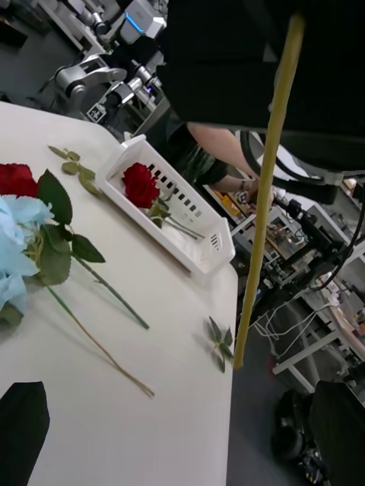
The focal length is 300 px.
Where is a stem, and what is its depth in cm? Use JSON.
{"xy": [148, 392], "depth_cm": 39.0}
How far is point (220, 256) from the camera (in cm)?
75.3
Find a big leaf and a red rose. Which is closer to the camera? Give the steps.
Big leaf: at (49, 187), depth: about 37.9 cm
Red rose: at (140, 184), depth: about 72.4 cm
Depths: 37.9 < 72.4
Closer: big leaf
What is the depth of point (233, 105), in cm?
9.5
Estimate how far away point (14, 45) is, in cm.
317.7
